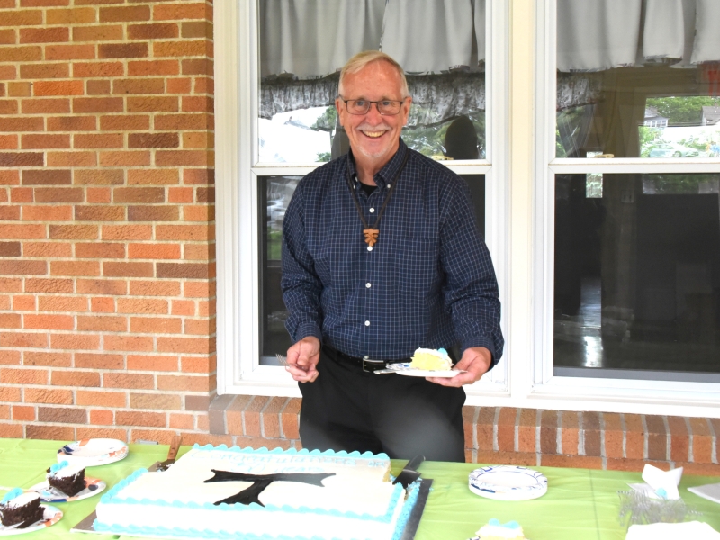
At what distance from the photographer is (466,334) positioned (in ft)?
7.09

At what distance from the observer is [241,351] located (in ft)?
10.8

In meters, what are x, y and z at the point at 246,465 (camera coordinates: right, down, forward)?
(-0.24, 0.42, 1.61)

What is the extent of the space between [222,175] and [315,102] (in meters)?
0.50

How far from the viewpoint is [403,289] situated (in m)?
2.26

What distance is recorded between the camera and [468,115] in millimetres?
3058

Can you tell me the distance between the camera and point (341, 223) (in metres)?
2.32

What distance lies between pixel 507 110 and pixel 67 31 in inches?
71.9

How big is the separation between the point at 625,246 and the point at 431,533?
189 centimetres

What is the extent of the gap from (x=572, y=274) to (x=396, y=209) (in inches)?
42.4

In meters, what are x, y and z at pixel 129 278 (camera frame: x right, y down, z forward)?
(-0.96, 0.04, 3.15)

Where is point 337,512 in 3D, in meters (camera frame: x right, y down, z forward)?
(-0.04, 0.44, 1.36)

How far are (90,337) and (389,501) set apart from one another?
85.2 inches

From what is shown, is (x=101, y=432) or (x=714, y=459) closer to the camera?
(x=714, y=459)

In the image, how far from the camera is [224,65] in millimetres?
3138

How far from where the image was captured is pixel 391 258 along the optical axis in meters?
2.26

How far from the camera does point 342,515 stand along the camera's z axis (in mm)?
1353

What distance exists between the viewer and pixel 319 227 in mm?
2371

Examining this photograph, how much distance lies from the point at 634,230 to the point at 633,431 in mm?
781
